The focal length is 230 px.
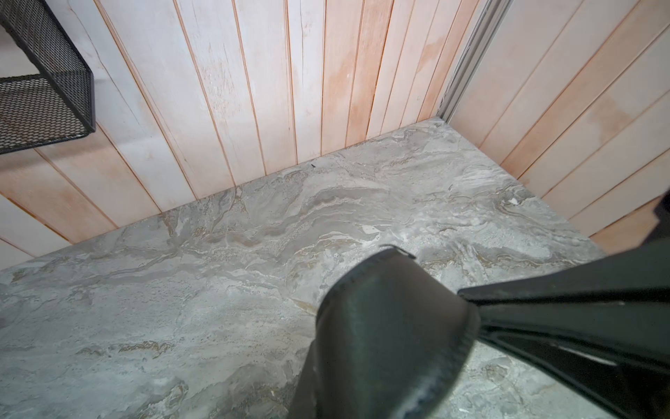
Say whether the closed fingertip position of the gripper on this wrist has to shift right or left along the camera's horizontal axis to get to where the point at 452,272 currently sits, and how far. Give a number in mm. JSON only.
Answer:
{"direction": "right", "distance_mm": 222}

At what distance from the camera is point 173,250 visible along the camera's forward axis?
1.312 feet

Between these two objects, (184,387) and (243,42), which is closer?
(184,387)

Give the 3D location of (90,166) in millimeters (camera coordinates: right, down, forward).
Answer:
(-343, -65, 336)

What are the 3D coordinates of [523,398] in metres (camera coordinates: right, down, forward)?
(0.272, 0.241, 0.326)

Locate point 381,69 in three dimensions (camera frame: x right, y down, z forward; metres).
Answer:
(0.108, -0.279, 0.483)

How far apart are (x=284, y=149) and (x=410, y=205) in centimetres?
28.9

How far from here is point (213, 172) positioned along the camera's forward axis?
444 millimetres

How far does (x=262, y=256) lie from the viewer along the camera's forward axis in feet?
1.337

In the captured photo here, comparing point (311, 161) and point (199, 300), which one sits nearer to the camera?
point (199, 300)

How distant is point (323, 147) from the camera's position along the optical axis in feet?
1.792

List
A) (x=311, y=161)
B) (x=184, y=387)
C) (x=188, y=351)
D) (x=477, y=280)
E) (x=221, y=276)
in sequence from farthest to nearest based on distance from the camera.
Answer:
(x=311, y=161), (x=477, y=280), (x=221, y=276), (x=188, y=351), (x=184, y=387)

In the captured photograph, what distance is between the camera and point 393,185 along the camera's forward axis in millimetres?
521

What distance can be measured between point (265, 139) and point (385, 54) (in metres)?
0.285

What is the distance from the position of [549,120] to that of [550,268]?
11.77 inches

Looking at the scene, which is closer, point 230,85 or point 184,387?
point 184,387

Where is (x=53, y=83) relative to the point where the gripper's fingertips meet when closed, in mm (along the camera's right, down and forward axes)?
(-188, -134, 64)

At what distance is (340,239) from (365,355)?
14.84 inches

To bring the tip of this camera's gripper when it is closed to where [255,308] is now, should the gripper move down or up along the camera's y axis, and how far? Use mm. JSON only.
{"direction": "down", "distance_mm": 85}

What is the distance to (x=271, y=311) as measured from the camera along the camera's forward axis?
361 mm

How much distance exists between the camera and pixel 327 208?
1.549 ft

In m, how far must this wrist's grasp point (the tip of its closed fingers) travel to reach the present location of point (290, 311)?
0.289

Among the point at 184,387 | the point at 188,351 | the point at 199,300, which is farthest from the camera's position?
the point at 199,300

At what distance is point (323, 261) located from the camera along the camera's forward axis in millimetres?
411

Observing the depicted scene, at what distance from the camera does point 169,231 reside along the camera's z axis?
0.419 metres

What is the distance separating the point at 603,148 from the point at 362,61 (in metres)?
0.496

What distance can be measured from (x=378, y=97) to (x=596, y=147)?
440mm
